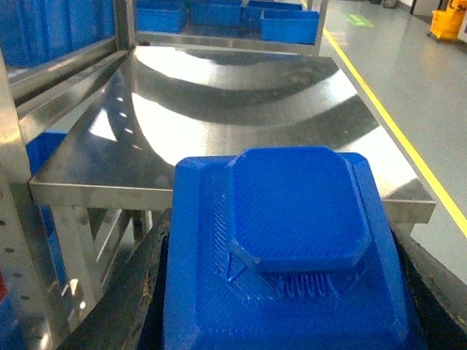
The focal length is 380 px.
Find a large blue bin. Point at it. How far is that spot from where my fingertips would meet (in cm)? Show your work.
Where the fingertips would meet: pixel (267, 222), depth ≈ 10.0 cm
Large blue bin: pixel (284, 262), depth ≈ 6.3 cm
Forward = object depth - fingertip depth = 6.3 - 10.0 = -3.7 cm
Right of the fingertips ≈ 0.0 cm
Down from the fingertips ≈ -0.1 cm
Distance = sqrt(forward^2 + right^2 + down^2) = sqrt((-3.7)^2 + 0.0^2 + (-0.1)^2) = 3.7 cm
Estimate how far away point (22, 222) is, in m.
0.487
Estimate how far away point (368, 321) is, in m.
0.064
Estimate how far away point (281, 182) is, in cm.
7.5
